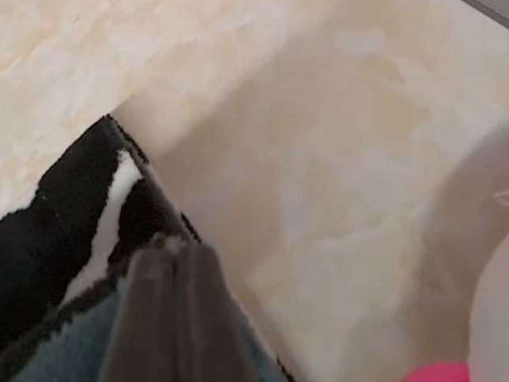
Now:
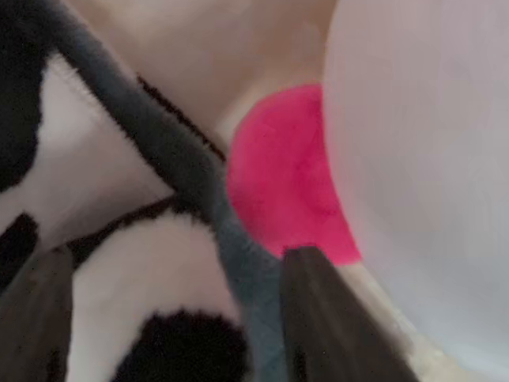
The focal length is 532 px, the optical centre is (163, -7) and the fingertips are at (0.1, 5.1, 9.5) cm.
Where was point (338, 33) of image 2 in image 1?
[475, 309]
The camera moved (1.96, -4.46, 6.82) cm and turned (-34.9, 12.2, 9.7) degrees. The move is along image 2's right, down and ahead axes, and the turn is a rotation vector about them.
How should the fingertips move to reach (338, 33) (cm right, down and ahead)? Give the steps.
Match in image 1: (475, 309)
Lens distortion: small, but non-square pixels can throw off triangulation
Depth ≈ 12.0 cm
Right of the camera = (x − centre x) × depth ÷ focal length = (338 − 163) × 12.0 ÷ 532 = 3.9 cm
Down from the camera = (y − centre y) × depth ÷ focal length = (33 − (-7)) × 12.0 ÷ 532 = 0.9 cm
Offset = (right, down, depth) − fingertips = (3.9, 0.9, 12.0) − (0.1, 5.1, 9.5) = (3.8, -4.2, 2.5) cm
Between the fingers? no
